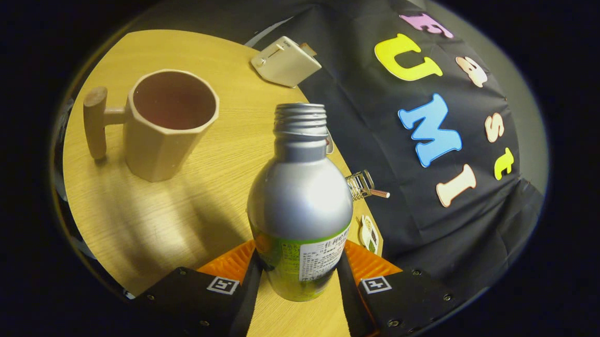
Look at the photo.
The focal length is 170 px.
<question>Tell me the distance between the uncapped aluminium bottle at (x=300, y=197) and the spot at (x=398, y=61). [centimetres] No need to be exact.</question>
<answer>approx. 91 centimetres</answer>
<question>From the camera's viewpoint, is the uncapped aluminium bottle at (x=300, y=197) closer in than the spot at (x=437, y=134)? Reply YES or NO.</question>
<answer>YES</answer>
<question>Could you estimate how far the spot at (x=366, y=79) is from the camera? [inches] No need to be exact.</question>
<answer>approx. 26 inches</answer>
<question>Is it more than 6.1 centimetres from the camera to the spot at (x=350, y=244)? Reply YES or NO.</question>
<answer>YES</answer>
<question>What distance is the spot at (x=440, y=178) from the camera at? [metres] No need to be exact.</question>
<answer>approx. 0.63 metres</answer>
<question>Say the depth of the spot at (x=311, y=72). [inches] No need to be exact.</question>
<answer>approx. 22 inches</answer>
